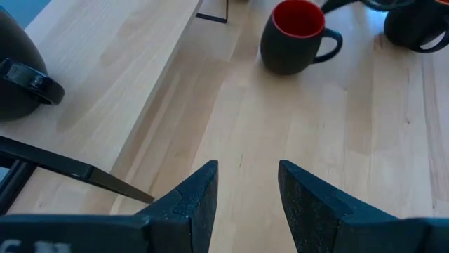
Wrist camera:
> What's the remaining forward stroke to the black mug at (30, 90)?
Roughly 97 mm.
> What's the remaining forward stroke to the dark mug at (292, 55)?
Roughly 297 mm.
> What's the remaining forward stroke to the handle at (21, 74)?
Roughly 97 mm.
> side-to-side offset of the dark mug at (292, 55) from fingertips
From here, 97 mm right.
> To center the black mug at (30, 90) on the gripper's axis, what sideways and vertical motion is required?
You'd move 180 mm left and 20 mm up.
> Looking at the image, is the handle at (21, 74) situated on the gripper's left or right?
Hmm, left.
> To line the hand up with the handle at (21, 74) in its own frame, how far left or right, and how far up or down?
It's 184 mm left and 34 mm up in the gripper's frame.
